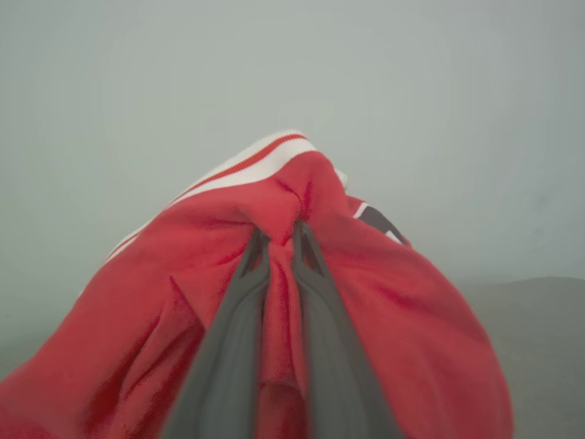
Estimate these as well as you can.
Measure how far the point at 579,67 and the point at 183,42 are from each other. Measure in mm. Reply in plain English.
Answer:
The point at 579,67 and the point at 183,42 are 692 mm apart.
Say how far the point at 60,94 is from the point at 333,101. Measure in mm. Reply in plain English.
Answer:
Taking depth into account, the point at 60,94 and the point at 333,101 are 394 mm apart.
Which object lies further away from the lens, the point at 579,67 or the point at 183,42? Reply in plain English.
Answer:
Of the point at 579,67 and the point at 183,42, the more distant from the viewpoint is the point at 579,67.
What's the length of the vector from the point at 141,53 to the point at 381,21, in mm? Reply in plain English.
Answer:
The point at 141,53 and the point at 381,21 sit about 349 mm from each other.
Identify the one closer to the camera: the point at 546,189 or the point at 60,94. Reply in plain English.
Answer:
Comparing how far the point at 546,189 and the point at 60,94 are from the camera, the nearer is the point at 60,94.
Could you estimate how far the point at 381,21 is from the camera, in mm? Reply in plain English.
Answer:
Seen from the camera, the point at 381,21 lies at a depth of 430 mm.
